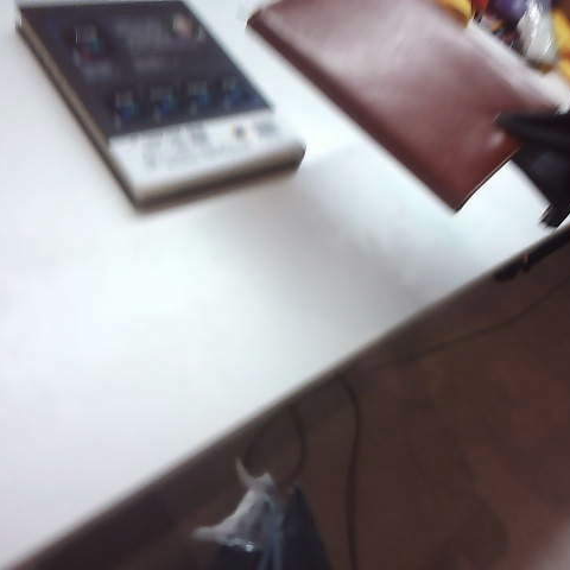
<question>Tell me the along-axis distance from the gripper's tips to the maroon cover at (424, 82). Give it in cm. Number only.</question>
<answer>39.2</answer>
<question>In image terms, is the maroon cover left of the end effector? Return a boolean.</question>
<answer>false</answer>
